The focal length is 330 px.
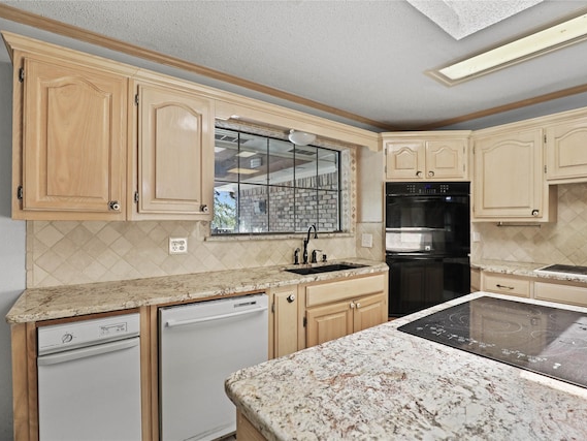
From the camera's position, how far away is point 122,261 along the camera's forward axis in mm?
2136

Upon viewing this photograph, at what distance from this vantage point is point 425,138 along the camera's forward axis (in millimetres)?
3166

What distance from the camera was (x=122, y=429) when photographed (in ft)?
5.23

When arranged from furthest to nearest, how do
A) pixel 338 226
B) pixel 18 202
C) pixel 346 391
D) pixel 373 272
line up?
1. pixel 338 226
2. pixel 373 272
3. pixel 18 202
4. pixel 346 391

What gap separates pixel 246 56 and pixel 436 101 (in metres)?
1.74

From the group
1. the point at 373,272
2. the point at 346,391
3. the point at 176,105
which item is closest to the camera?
the point at 346,391

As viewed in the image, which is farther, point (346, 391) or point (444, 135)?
point (444, 135)

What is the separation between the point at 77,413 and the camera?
4.88ft

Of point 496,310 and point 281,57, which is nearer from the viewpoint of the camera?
point 496,310

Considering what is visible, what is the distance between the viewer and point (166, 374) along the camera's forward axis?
1.71 m

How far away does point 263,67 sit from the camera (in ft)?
7.46

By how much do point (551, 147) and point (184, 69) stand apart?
295 cm

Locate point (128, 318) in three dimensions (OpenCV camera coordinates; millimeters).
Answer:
(-793, 472, 1604)

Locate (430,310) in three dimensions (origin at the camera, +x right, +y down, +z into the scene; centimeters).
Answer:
(56, 37, 133)

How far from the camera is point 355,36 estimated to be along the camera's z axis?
1.88m

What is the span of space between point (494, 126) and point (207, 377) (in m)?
3.26

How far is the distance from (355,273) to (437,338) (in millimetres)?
1589

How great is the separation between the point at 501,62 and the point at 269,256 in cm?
222

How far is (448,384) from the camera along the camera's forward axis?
0.73 m

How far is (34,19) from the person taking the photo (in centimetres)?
178

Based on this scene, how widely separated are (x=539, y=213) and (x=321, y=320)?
81.7 inches

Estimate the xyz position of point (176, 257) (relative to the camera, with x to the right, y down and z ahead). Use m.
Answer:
(-0.82, 0.26, 2.34)
